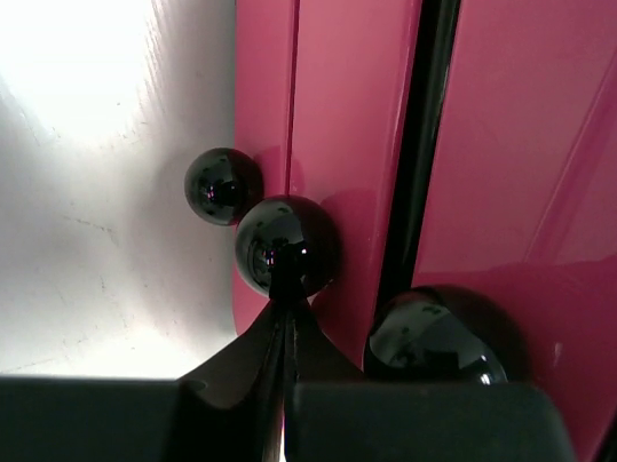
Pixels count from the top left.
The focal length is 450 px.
Can you tell if the spot at <544, 388> is more than 200 mm away from the camera? no
I'd like to know the distance between the spot at <155, 87> and the knob at <286, 246>. (Unit: mm) Answer in a sentence. The distance from the spot at <155, 87> to the knob at <286, 246> is 103 mm.
Compute the depth of the knob at <286, 246> in camera coordinates. (Unit: mm) Answer in a sentence. The camera is separated from the knob at <286, 246> by 123 mm.
depth check: the spot at <524, 398> vs the spot at <155, 87>, which is farther
Answer in a sentence. Measured from the camera, the farther of the spot at <524, 398> and the spot at <155, 87> is the spot at <155, 87>.
Please tell me the depth of the spot at <61, 397> as seen from the camera. (Unit: mm) Answer in a sentence. The spot at <61, 397> has a depth from the camera of 32 mm.
